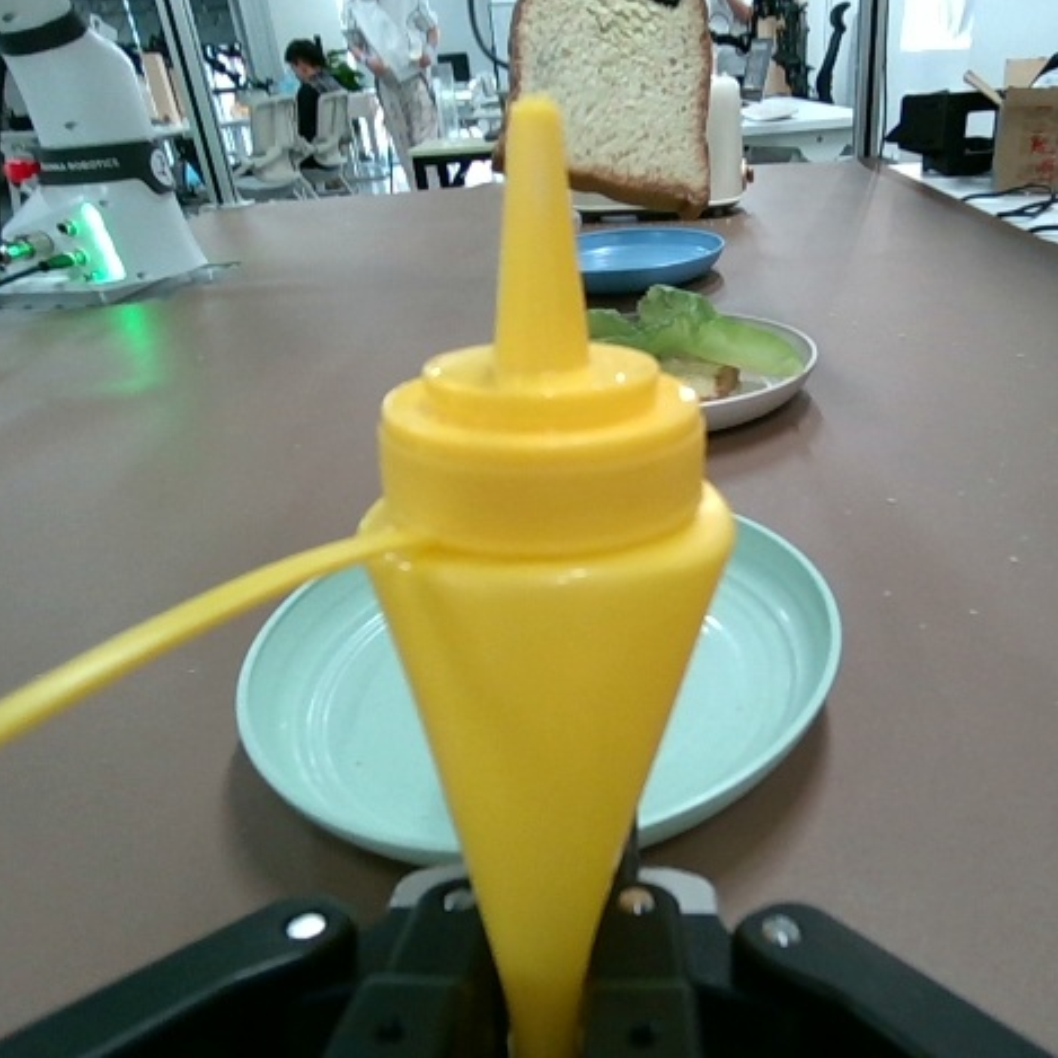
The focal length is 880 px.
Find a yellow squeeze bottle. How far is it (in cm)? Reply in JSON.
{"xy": [540, 450], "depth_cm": 8.8}
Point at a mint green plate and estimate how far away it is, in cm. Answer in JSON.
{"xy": [328, 725], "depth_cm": 27.7}
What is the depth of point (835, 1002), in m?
0.096
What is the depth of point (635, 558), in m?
0.093
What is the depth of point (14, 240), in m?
0.920
